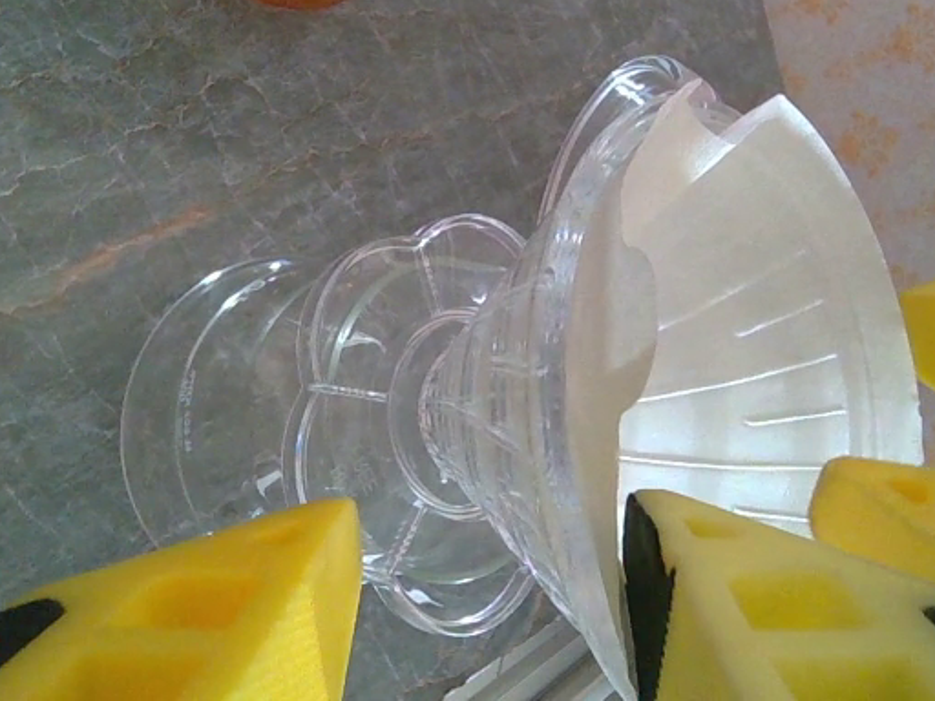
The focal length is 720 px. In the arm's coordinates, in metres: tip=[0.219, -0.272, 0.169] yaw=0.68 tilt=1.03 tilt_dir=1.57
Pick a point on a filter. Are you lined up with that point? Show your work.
Filter: at (766, 336)
Spot straight below the gripper: (491, 530)
Offset right in the picture ≈ 0.085 m
Offset up in the picture ≈ 0.035 m
Picture right, in the arm's axes = (cos(yaw), sin(yaw)) = (cos(0.68), sin(0.68)) = (0.778, 0.629)
Picture up, in the arm's axes = (-sin(yaw), cos(yaw)) = (-0.629, 0.778)
Move = offset right × picture right + offset up × picture up = 0.085 × (0.778, 0.629) + 0.035 × (-0.629, 0.778) = (0.044, 0.081) m
Goal = tip + move = (0.219, -0.272) + (0.044, 0.081) = (0.263, -0.191) m
Distance to move = √(0.044² + 0.081²) = 0.092 m
Lined up (within 0.02 m)? 0.092 ≥ 0.02, so no
